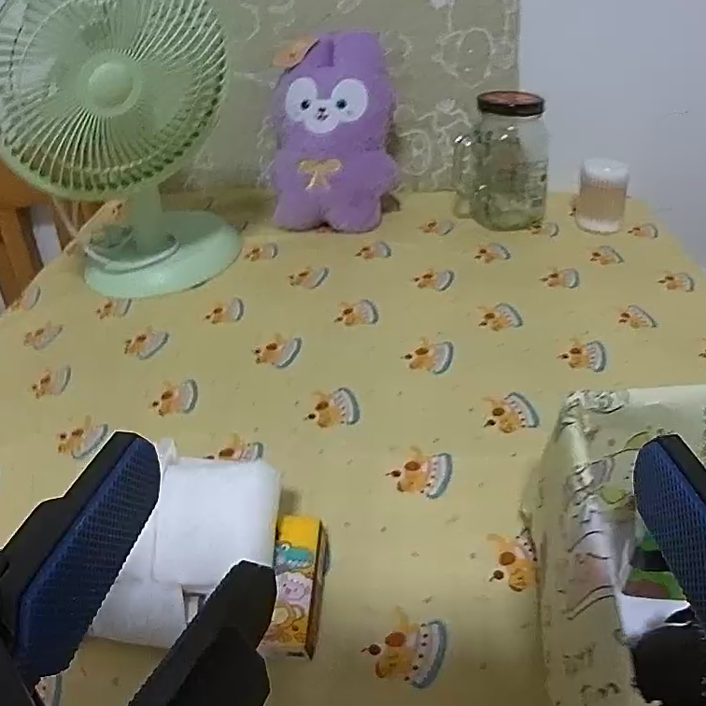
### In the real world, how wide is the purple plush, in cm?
11.9

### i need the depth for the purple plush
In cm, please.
58.6

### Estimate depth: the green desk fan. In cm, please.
36.7

